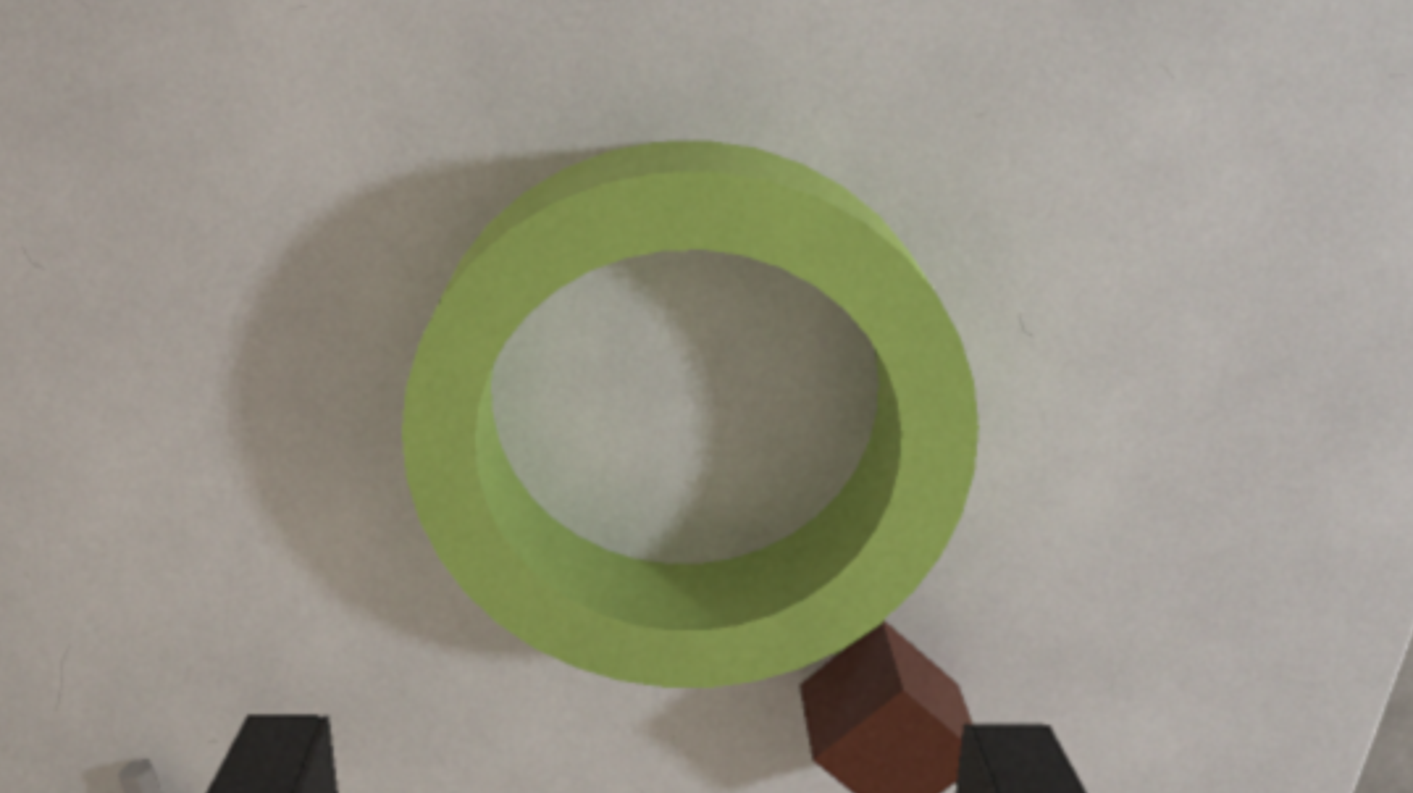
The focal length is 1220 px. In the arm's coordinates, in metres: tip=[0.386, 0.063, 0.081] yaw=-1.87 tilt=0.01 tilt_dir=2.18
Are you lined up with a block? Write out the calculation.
Block: at (886, 723)
Where the gripper would land: (646, 343)
Gap right in the image ≈ 0.048 m
Gap up in the image ≈ -0.070 m
Image right, in the arm's axes = (cos(yaw), sin(yaw)) = (cos(-1.87), sin(-1.87)) = (-0.295, -0.956)
Image up, in the arm's axes = (-sin(yaw), cos(yaw)) = (0.956, -0.295)
Move = gap right * image right + gap up * image up = 0.048 * (-0.295, -0.956) + (-0.070) * (0.956, -0.295) = (-0.081, -0.025) m
Goal = tip + move = (0.386, 0.063) + (-0.081, -0.025) = (0.305, 0.038) m
Length of the move = sqrt((-0.081)^2 + (-0.025)^2) = 0.085 m
Lined up (within 0.02 m)? 0.085 >= 0.02, so no
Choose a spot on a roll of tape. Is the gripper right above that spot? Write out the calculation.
Roll of tape: at (749, 592)
Where the gripper would land: (646, 343)
Gap right in the image ≈ 0.021 m
Gap up in the image ≈ -0.047 m
Image right, in the arm's axes = (cos(yaw), sin(yaw)) = (cos(-1.87), sin(-1.87)) = (-0.295, -0.956)
Image up, in the arm's axes = (-sin(yaw), cos(yaw)) = (0.956, -0.295)
Move = gap right * image right + gap up * image up = 0.021 * (-0.295, -0.956) + (-0.047) * (0.956, -0.295) = (-0.051, -0.006) m
Goal = tip + move = (0.386, 0.063) + (-0.051, -0.006) = (0.335, 0.057) m
Length of the move = sqrt((-0.051)^2 + (-0.006)^2) = 0.051 m
Lined up (within 0.02 m)? 0.051 >= 0.02, so no
